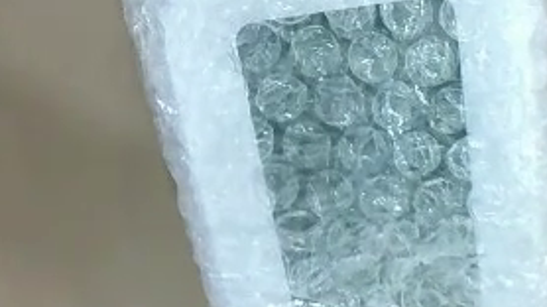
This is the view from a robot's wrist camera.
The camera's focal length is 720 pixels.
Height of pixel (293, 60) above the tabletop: 58 millimeters
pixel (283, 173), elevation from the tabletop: 57 millimeters
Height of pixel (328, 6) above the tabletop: 57 millimeters
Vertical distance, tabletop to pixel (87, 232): 0 millimeters
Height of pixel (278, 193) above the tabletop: 57 millimeters
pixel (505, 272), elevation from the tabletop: 57 millimeters
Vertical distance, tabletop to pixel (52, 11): 0 millimeters
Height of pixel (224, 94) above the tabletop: 57 millimeters
